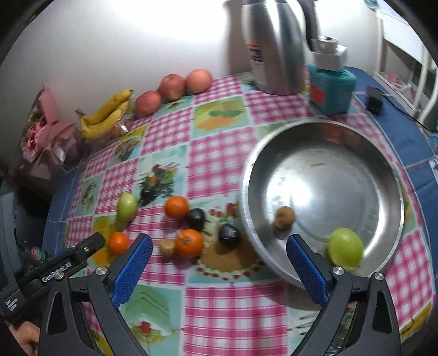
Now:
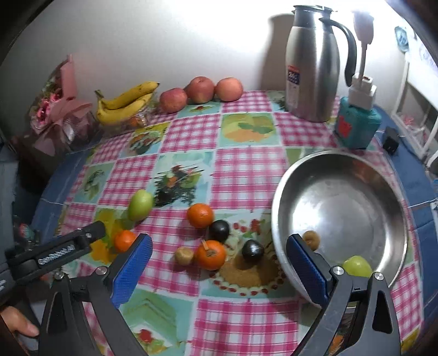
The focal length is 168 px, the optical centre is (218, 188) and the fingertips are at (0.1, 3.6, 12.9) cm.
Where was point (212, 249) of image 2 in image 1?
[187, 237]
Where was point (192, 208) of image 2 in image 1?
[168, 201]
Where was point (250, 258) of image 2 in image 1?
[227, 242]
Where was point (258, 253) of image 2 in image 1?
[234, 237]
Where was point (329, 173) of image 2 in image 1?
[304, 144]
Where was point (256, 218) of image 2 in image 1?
[231, 202]
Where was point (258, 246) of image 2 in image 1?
[233, 230]
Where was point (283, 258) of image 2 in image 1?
[254, 239]
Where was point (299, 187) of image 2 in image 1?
[270, 164]
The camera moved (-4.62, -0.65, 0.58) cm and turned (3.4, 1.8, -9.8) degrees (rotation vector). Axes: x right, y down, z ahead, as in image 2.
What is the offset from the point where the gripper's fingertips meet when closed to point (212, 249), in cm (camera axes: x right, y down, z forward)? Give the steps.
Same point in image 1: (187, 237)
Lens distortion: small
Without the rotation = (187, 237) rotated by (-3.4, -1.8, 9.8) degrees = (172, 242)
Shift in x = 172 - 212 = -40 px
Pixels from centre = 172 - 218 = -46 px
Depth = (focal length * move right - pixels from centre * move ahead) / shift = (168 * (-4.62) - (-46) * 0.58) / (-40) = (-776.16 - (-26.68)) / (-40) = -749.48 / (-40) = 18.7 cm
Right of the camera ≈ -0.7 cm
Down from the camera ≈ 7.2 cm
From the fingertips = (right, down, depth) - fingertips = (-0.7, 7.2, 18.7) - (0.1, 3.6, 12.9) = (-0.8, 3.6, 5.8) cm
Between the fingers? no
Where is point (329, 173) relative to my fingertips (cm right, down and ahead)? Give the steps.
Same point in image 1: (304, 144)
Lens distortion: too large to triangulate
Depth by eye ≈ 23.0 cm
Right of the camera ≈ 18.1 cm
Down from the camera ≈ -2.4 cm
From the fingertips = (right, down, depth) - fingertips = (18.1, -2.4, 23.0) - (0.1, 3.6, 12.9) = (18.0, -6.0, 10.1) cm
Between the fingers? no
